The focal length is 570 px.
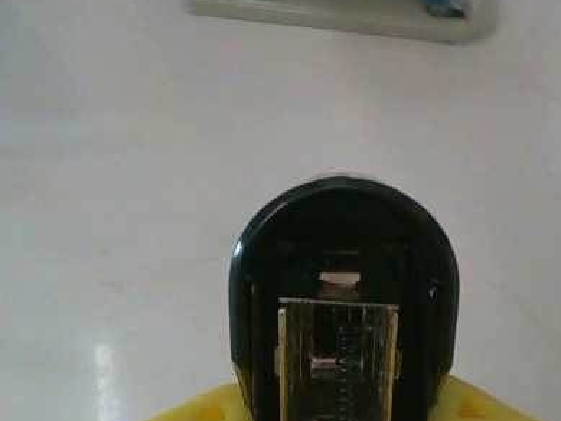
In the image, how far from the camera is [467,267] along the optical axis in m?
0.199

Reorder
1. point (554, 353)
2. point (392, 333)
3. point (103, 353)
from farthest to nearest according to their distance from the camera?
point (103, 353)
point (554, 353)
point (392, 333)

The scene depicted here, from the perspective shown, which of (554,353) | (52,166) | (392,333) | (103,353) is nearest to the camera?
(392,333)

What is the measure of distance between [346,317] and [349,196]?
17 mm

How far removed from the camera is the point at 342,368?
64mm

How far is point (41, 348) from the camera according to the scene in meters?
0.216

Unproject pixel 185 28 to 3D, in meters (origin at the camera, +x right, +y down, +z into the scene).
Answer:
(-0.047, -0.092, 0.290)

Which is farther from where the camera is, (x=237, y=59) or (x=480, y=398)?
(x=237, y=59)

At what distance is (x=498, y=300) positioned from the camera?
191mm

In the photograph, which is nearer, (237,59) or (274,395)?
(274,395)

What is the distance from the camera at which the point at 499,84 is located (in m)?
0.236

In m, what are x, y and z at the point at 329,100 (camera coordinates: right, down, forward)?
(0.022, -0.049, 0.249)

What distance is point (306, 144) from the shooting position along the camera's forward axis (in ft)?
0.786

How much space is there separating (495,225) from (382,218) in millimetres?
148

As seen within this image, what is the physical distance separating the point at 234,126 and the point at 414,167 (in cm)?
8.1

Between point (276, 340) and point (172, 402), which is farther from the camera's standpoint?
point (172, 402)

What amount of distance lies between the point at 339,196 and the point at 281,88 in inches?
7.54

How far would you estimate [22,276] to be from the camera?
0.233m

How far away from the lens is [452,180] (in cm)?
21.7

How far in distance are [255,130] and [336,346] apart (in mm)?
192

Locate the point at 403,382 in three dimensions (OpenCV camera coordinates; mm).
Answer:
(15, 22, 70)

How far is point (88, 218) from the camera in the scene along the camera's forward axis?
24.1 cm

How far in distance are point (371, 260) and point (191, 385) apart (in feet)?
0.471
